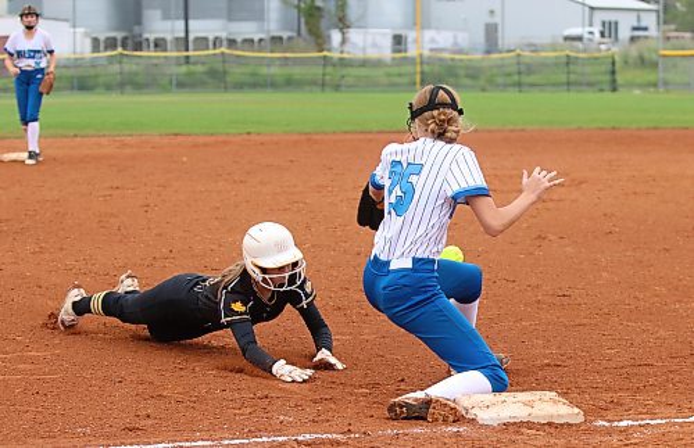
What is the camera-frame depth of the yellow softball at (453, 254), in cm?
725.4
